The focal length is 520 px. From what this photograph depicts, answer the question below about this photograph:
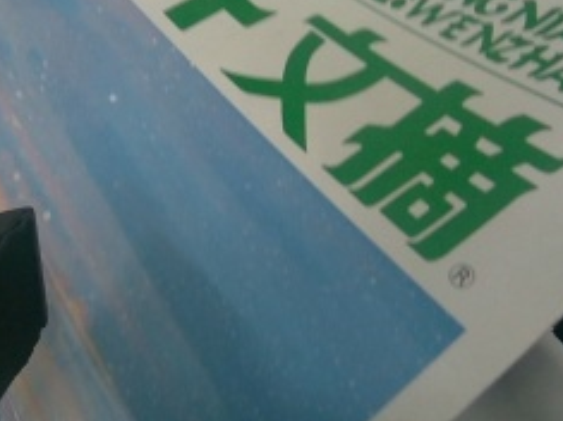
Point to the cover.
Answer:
[245, 204]

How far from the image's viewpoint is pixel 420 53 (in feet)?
0.44

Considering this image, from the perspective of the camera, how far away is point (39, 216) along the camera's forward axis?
0.12m

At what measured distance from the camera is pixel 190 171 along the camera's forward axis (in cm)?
12.4

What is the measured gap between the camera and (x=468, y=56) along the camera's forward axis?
0.13 metres

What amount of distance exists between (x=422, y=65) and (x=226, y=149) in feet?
0.18

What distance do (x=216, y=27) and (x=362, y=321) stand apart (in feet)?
0.30

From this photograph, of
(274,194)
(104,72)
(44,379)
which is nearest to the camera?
(44,379)

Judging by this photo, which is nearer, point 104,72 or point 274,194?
point 274,194

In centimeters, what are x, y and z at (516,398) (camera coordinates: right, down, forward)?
(4.6, 3.7, 10.7)

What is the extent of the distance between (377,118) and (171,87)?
0.179 feet

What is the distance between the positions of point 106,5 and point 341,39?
72 millimetres

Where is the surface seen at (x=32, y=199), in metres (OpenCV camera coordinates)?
(-0.062, -0.003, 0.125)

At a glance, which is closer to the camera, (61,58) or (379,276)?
(379,276)

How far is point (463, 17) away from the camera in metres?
0.14

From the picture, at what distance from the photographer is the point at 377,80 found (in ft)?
0.43

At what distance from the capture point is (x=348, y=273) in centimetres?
10.7

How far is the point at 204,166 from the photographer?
12.5 cm
